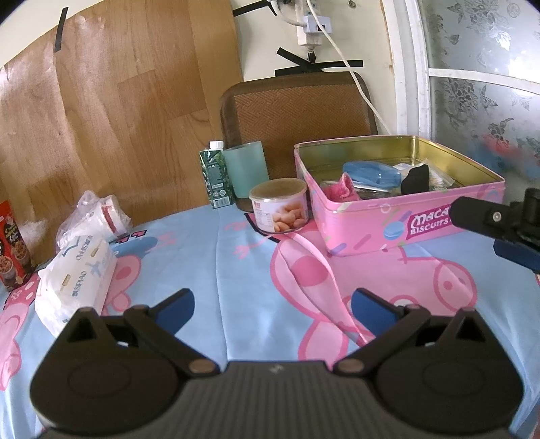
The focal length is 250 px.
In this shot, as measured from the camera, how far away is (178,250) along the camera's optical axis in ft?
1.224

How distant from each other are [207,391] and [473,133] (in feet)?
2.194

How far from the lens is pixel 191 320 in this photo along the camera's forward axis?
0.247 meters

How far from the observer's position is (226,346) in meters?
0.212

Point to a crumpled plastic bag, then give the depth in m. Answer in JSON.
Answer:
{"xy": [94, 220], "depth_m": 0.401}

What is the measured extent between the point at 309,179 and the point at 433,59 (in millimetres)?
523

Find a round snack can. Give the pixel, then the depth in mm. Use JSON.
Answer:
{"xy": [279, 210], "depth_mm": 356}

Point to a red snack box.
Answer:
(13,243)

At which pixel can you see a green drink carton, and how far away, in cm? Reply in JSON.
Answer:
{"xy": [216, 180], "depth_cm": 49.1}

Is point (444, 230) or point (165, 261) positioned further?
point (165, 261)

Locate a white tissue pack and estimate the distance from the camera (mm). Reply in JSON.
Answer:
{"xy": [78, 276], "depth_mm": 247}

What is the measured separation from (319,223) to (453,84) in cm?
51.7

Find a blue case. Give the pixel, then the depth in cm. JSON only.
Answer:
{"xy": [371, 172], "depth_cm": 38.7}

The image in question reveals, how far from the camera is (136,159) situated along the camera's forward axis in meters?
0.487

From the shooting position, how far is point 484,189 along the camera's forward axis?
258 millimetres

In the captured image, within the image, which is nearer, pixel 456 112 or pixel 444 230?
pixel 444 230

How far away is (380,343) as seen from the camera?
6.7 cm

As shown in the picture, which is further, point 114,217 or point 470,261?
point 114,217

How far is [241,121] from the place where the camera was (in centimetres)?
50.1

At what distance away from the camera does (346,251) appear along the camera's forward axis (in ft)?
0.975

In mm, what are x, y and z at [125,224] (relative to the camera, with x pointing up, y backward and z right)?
(19, -437, -298)

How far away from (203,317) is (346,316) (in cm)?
14.6

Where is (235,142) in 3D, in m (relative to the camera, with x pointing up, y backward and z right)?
(0.200, -0.522, -0.088)
